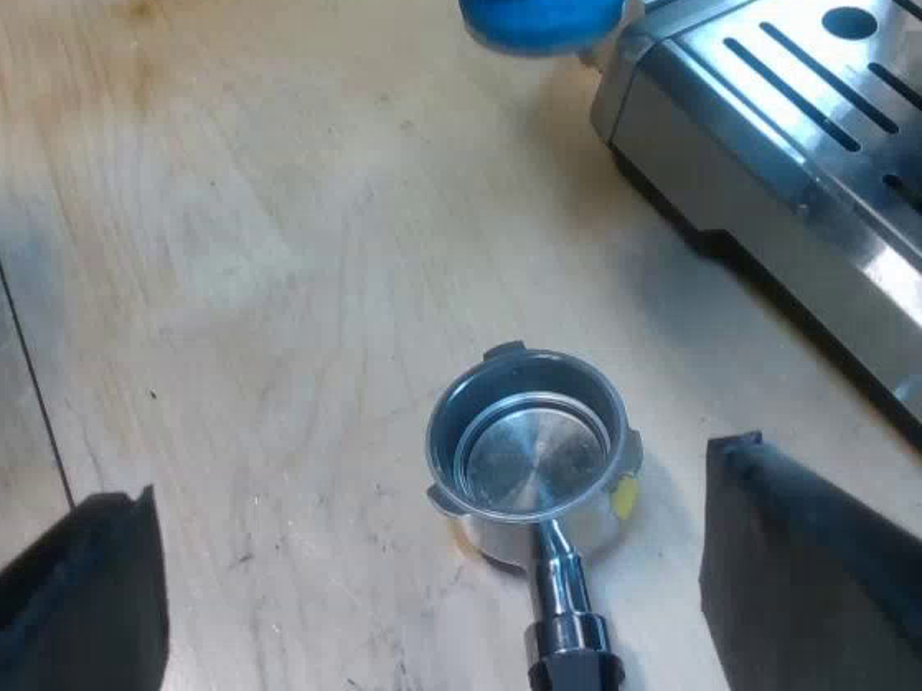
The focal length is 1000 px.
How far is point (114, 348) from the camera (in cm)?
38.1
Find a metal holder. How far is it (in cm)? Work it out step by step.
Pixel: (535, 455)
Opposite edges: (451, 517), (622, 517)
Apparent size = 622 − 451 = 171 px
True size ≈ 5.1 cm
Distance = focal length × true size ÷ apparent size = 1000 × 5.1 ÷ 171 = 29.8 cm
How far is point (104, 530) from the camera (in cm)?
9.7
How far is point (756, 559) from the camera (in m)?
0.099
